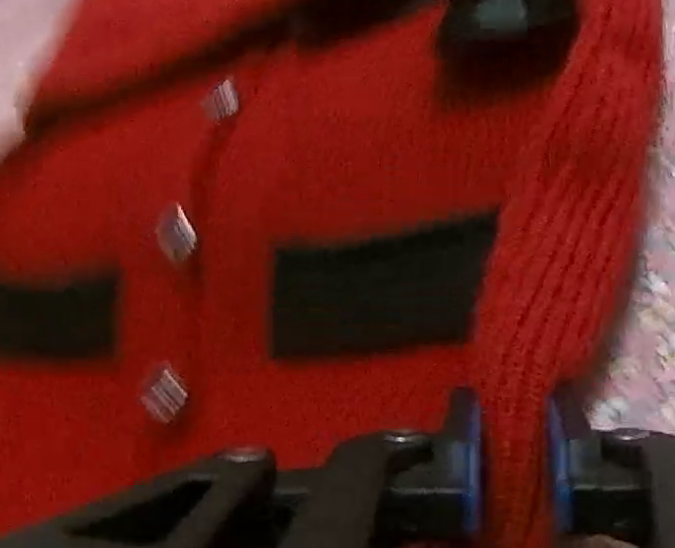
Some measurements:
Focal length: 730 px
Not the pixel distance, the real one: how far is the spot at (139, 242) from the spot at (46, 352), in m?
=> 0.076 meters
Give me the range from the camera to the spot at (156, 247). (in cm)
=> 31.6 centimeters
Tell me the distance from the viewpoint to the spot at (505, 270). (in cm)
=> 17.6 centimeters
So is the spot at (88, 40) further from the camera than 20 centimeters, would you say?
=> yes
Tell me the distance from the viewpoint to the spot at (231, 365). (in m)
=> 0.273 meters
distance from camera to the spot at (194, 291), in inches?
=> 11.7 inches
